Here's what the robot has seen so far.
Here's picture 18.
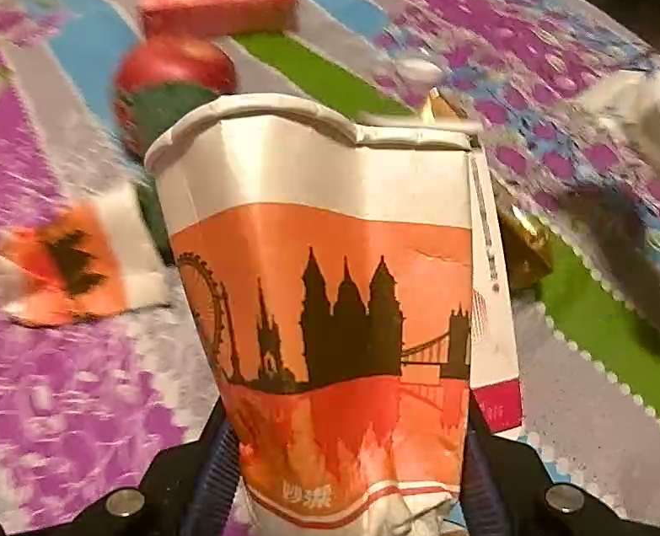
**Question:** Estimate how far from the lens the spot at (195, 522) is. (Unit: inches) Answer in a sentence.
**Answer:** The camera is 2.9 inches from the spot at (195, 522).

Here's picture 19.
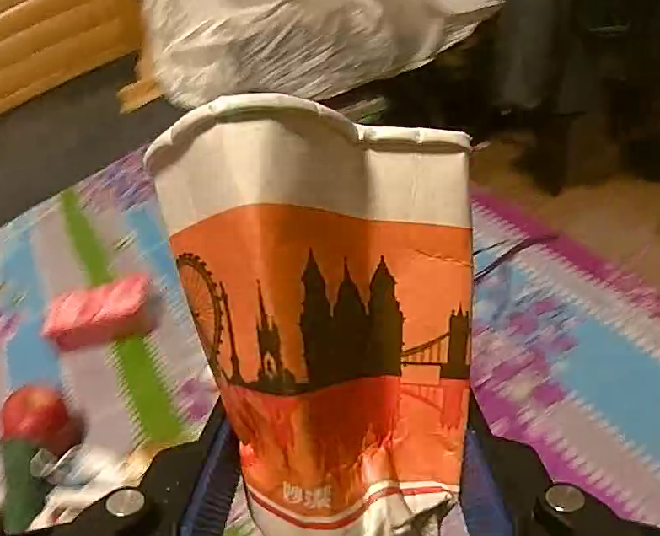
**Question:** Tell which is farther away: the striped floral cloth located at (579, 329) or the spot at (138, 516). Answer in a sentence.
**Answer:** The striped floral cloth located at (579, 329) is farther.

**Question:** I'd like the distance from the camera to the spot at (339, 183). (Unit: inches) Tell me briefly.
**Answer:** Around 3.7 inches.

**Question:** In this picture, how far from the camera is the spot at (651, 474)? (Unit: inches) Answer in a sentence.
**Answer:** That's 11.4 inches.

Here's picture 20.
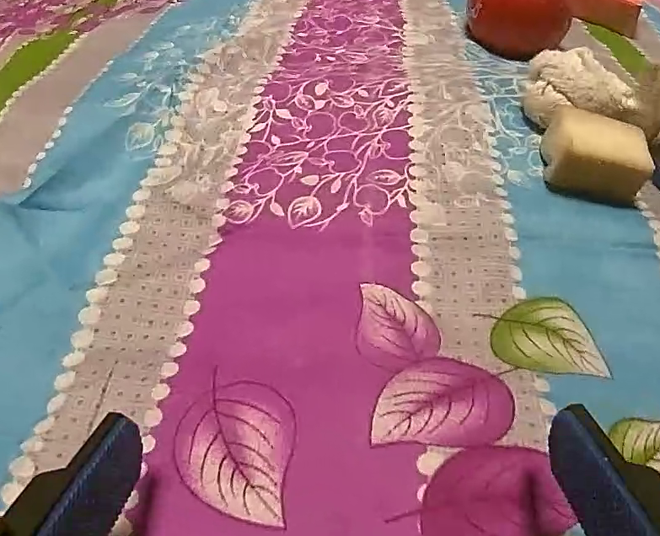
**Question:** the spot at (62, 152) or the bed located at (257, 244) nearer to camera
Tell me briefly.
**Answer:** The bed located at (257, 244).

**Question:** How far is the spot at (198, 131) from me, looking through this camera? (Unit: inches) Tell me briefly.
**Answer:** About 9.4 inches.

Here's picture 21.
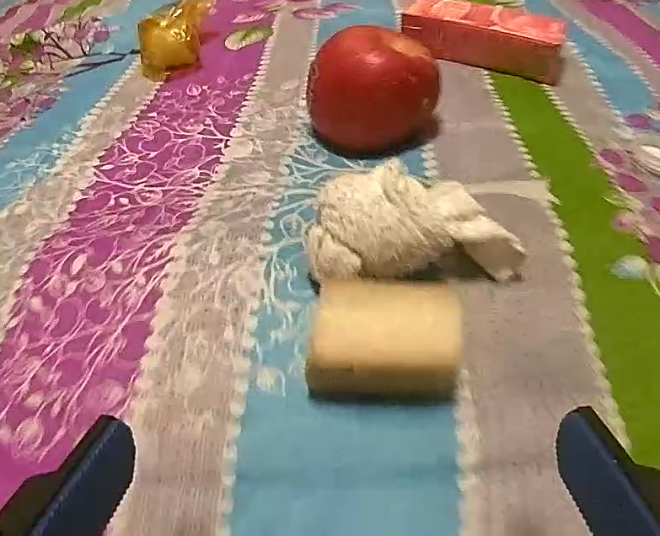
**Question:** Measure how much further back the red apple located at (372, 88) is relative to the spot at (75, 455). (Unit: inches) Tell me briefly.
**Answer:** 7.0 inches more distance.

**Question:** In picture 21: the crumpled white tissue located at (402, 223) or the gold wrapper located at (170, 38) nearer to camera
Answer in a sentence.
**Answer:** Pretty sure it's the crumpled white tissue.

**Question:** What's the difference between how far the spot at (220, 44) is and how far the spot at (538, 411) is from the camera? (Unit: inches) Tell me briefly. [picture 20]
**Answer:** Something like 6.4 inches.

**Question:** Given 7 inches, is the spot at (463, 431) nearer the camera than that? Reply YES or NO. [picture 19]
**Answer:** YES

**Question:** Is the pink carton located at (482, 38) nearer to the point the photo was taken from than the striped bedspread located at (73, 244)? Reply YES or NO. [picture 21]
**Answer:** NO

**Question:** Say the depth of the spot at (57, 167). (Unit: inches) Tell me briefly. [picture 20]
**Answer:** Roughly 8.6 inches from the viewpoint.

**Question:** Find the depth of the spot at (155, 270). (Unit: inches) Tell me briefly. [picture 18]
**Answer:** Close to 8.5 inches.

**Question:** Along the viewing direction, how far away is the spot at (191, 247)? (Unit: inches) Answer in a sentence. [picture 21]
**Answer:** Its depth is about 8.9 inches.

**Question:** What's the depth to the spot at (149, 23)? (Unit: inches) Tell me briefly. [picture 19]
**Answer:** 50.0 inches or so.

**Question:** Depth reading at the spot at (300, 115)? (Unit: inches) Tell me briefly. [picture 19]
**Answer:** 3.4 inches from the camera.

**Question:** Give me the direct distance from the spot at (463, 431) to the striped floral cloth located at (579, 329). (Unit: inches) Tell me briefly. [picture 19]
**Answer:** 14.4 inches

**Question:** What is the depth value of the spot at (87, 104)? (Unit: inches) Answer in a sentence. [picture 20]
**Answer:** I'd estimate 10.2 inches.

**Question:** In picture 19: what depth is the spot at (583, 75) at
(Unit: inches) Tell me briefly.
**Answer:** About 44.0 inches.

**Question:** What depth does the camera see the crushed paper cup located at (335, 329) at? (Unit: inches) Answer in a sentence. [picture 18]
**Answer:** It's about 3.4 inches away.

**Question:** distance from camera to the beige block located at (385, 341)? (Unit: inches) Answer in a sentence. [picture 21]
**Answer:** The depth is 6.5 inches.

